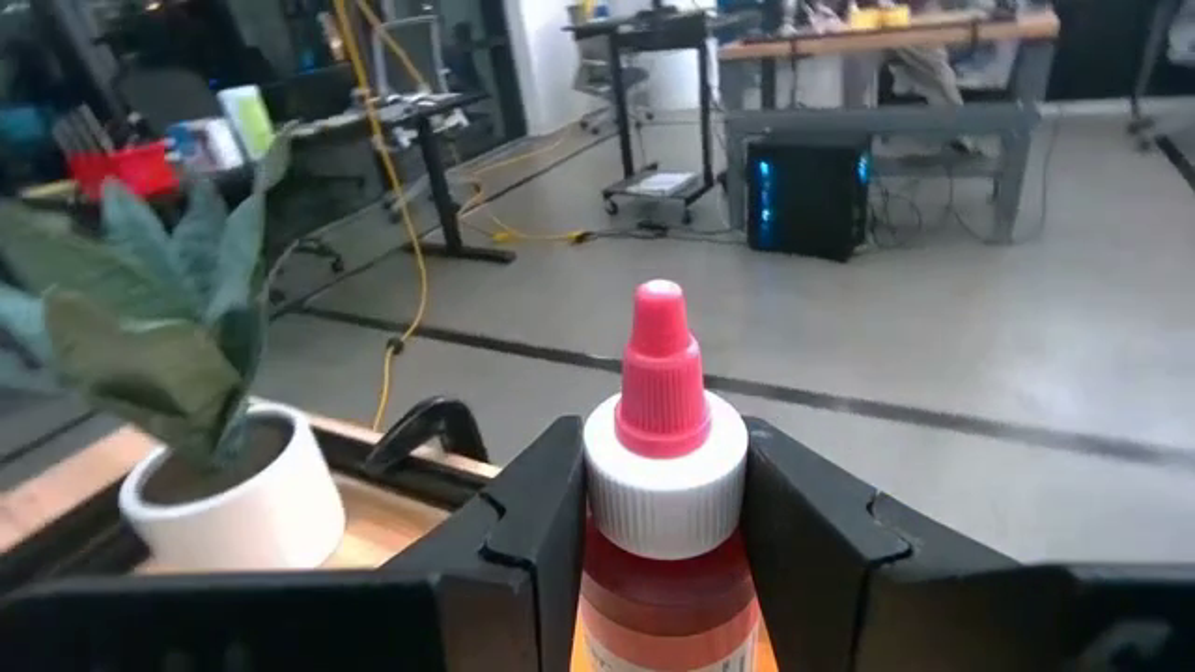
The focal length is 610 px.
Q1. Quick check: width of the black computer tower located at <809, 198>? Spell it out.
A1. Forty-six centimetres

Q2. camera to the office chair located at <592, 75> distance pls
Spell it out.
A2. Four hundred sixty-seven centimetres

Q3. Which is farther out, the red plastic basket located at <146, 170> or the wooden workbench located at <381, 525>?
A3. The red plastic basket

